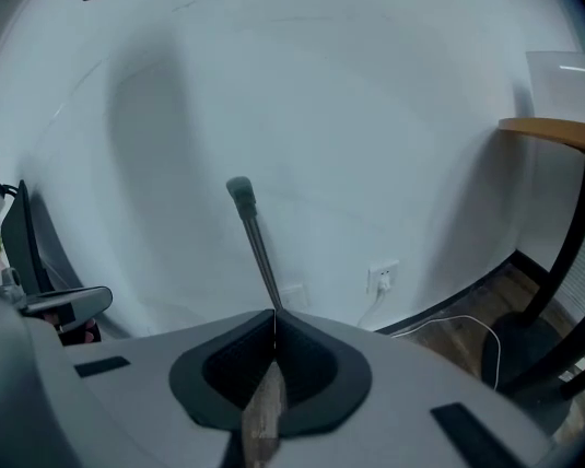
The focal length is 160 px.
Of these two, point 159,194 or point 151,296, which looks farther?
point 151,296

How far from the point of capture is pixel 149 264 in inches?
12.64

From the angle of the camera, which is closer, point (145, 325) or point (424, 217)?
point (424, 217)

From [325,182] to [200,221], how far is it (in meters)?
0.248

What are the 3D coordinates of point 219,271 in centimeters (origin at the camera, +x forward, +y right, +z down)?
(34.5, -16.5, 8.6)

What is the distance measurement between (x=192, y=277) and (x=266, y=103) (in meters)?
0.392

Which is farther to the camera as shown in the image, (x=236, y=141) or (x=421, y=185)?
(x=421, y=185)

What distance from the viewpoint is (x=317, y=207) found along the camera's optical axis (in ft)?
1.000

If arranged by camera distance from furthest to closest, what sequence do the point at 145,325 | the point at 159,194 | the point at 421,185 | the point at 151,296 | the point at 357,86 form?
the point at 145,325, the point at 151,296, the point at 421,185, the point at 159,194, the point at 357,86

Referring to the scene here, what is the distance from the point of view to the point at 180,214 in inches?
11.09

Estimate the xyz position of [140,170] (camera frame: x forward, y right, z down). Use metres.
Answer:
(0.233, -0.293, -0.126)

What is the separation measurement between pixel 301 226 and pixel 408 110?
0.315m

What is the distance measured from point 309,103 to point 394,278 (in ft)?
1.473

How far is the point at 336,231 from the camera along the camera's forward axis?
33.1 cm

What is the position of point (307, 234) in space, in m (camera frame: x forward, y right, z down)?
(0.327, 0.030, 0.001)

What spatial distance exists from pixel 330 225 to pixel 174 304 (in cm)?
46.4

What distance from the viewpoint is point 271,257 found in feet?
1.120

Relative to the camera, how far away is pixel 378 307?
0.452 m

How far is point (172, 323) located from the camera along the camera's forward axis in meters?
0.410

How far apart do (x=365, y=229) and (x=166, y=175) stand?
0.409 meters

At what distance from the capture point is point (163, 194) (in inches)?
10.23

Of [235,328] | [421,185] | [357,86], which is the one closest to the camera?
[235,328]

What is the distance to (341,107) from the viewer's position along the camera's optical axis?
23.4 centimetres
